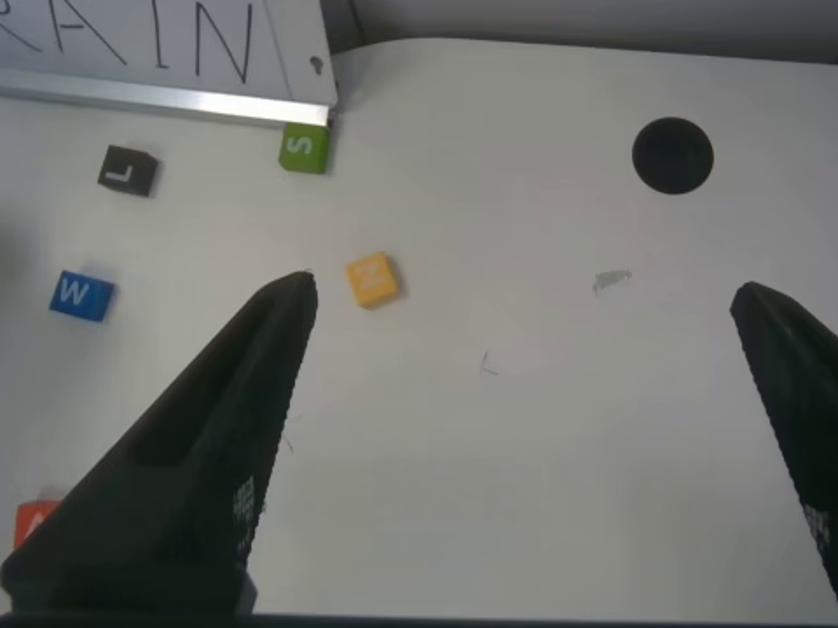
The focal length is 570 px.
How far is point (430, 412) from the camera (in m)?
0.39
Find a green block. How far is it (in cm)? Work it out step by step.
Location: (302, 157)
Edge pixels: (281, 145), (328, 150)
Span in pixels = sqrt((328 - 281)^2 + (150 - 145)^2) = 47 px
Physical span: about 3.3 cm
Depth = focal length * physical span / span in pixels = 570 * 3.3 / 47 = 40.0 cm
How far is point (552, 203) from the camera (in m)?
0.41
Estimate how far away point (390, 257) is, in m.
0.41
